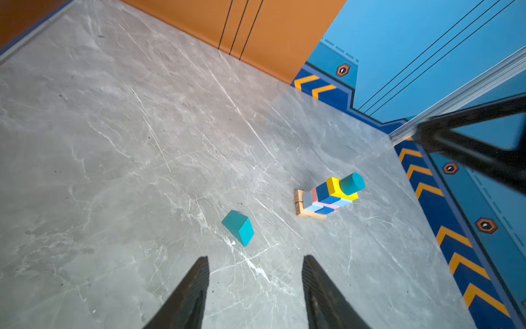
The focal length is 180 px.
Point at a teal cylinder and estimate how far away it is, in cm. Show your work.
Position in the image: (351, 184)
Endpoints: (341, 189), (362, 178)
Span in pixels = sqrt((362 - 341)^2 + (189 - 178)^2) = 24 px
Real span ≈ 4.0 cm
Depth = focal length * real span / span in pixels = 180 * 4.0 / 24 = 30.0 cm
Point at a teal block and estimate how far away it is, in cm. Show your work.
Position in the image: (236, 222)
Endpoints: (228, 213), (252, 237)
Span in pixels = sqrt((252 - 228)^2 + (237 - 213)^2) = 34 px
Real span ≈ 5.7 cm
Depth = focal length * real span / span in pixels = 180 * 5.7 / 34 = 30.2 cm
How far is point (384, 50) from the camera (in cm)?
59.0
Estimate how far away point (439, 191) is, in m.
0.699
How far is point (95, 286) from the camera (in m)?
0.219
